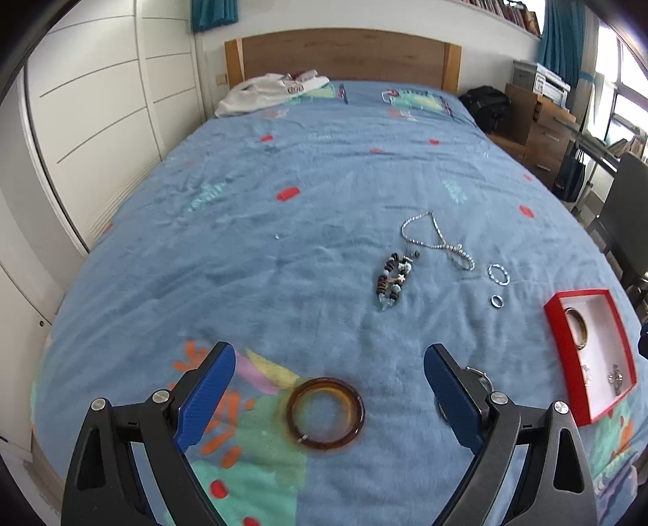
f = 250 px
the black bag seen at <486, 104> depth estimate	1090 mm
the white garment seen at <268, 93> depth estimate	1007 mm
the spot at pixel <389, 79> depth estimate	1227 mm
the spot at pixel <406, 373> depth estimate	242 mm
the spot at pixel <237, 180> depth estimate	501 mm
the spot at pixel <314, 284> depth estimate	313 mm
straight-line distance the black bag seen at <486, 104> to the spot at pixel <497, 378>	1710 mm
